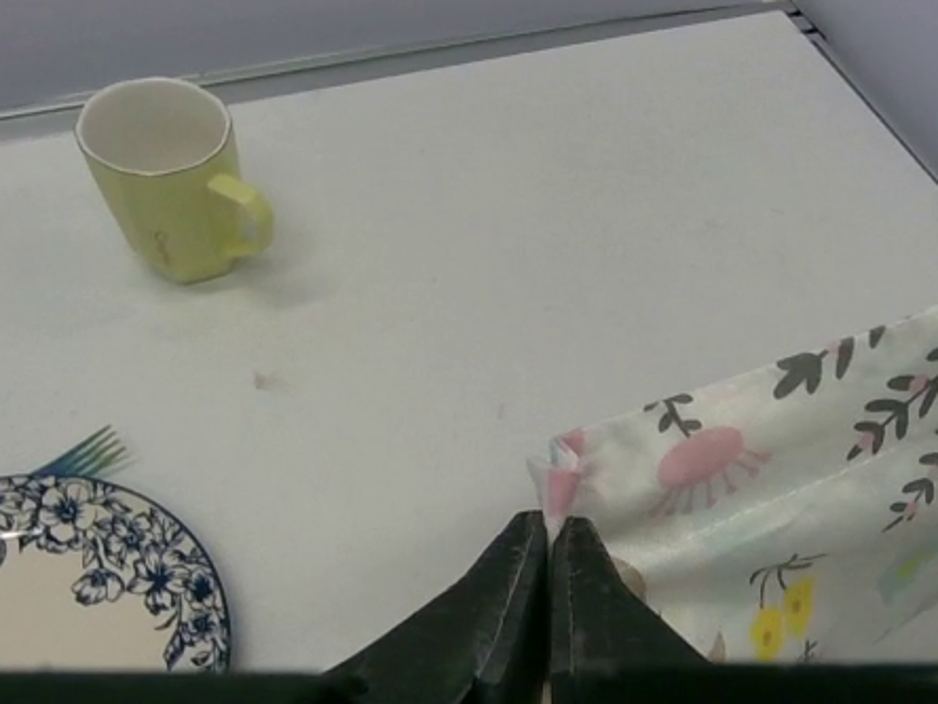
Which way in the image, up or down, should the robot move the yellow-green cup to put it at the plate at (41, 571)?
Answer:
down
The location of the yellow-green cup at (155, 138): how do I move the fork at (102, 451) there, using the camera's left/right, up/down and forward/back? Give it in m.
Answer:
right by 0.026, up by 0.190, forward by 0.010
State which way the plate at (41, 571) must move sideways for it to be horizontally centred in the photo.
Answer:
right
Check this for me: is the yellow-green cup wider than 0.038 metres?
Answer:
Yep.
